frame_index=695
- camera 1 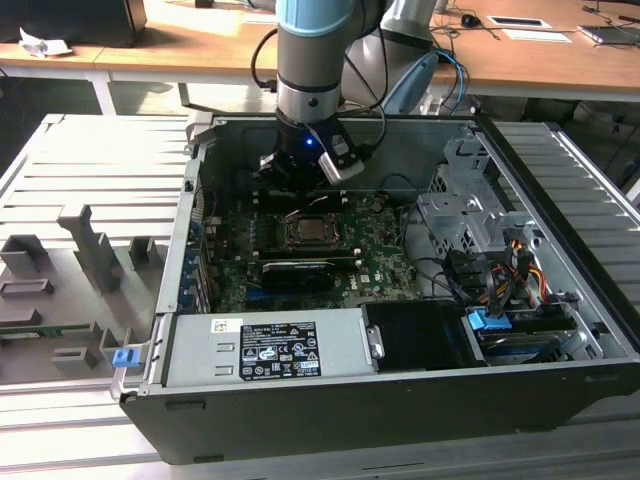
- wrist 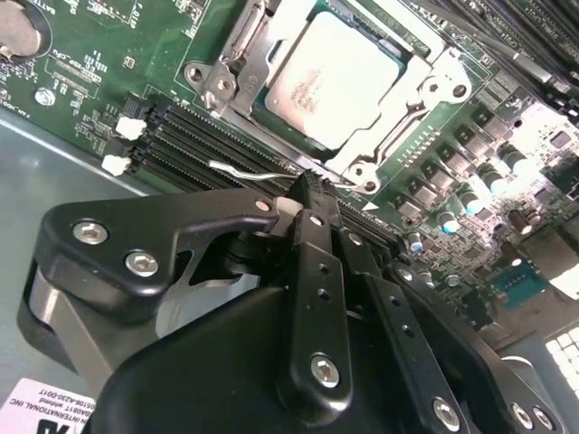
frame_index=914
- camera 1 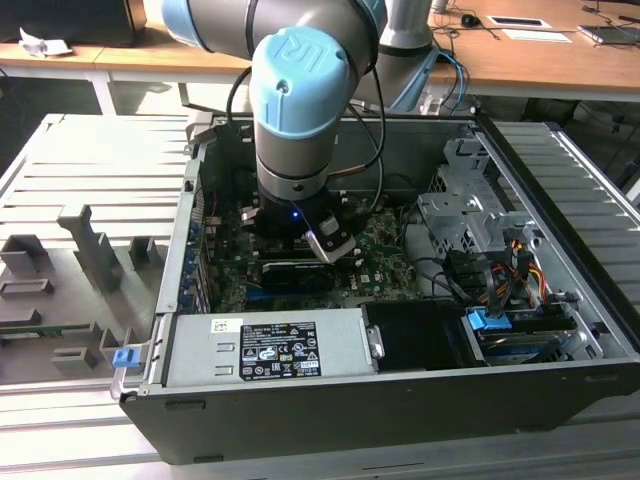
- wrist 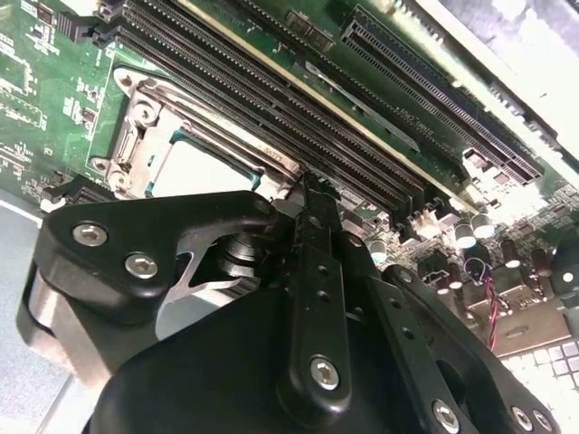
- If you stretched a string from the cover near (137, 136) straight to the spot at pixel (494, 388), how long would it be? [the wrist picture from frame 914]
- Approx. 15.4cm.
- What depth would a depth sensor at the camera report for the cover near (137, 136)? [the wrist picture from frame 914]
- Approx. 15.5cm.
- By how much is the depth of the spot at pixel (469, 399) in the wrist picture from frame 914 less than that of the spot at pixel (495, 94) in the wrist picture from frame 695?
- 6.3cm.
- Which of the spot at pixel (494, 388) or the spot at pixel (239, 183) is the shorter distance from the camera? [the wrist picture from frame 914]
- The spot at pixel (494, 388).
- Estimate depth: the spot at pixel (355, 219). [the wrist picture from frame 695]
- Approx. 18.6cm.
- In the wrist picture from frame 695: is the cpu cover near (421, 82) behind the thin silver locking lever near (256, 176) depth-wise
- No.
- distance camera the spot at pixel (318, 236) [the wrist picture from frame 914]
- Approx. 11.6cm.
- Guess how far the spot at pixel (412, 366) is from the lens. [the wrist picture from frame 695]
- Approx. 7.1cm.
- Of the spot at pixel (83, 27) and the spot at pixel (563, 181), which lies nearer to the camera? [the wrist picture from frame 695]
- The spot at pixel (83, 27).
